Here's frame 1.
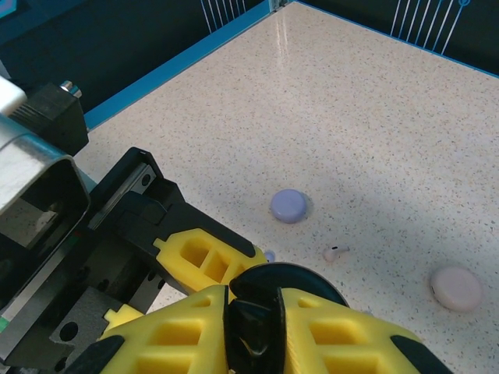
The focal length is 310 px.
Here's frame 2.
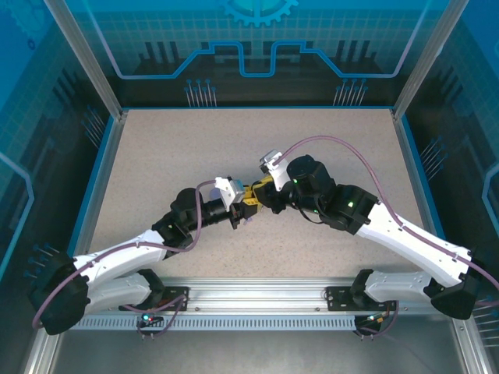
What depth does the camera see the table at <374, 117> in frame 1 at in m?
That's 0.504 metres.
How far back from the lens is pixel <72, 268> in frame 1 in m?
0.110 metres.
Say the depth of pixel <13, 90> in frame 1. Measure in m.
About 0.079 metres from the camera.
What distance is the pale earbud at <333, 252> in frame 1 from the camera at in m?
Around 0.381 metres.
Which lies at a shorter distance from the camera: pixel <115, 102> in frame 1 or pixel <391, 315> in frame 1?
Going with pixel <391, 315> in frame 1.
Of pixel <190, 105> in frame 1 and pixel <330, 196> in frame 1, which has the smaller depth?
That's pixel <330, 196> in frame 1.
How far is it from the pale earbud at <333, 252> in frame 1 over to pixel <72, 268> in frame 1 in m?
0.323 metres
